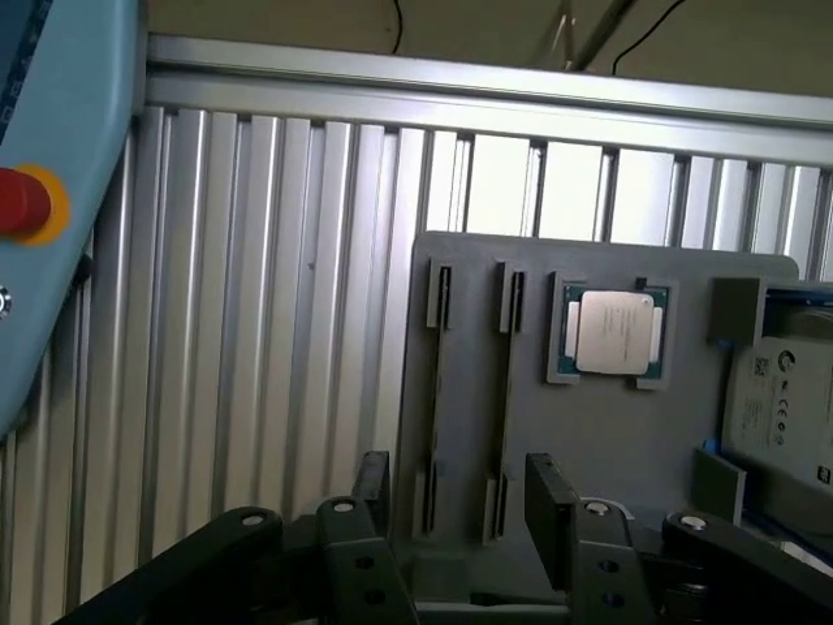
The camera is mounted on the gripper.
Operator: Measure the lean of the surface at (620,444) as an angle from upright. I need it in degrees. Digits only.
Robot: 89
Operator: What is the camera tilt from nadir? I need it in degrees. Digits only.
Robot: 2
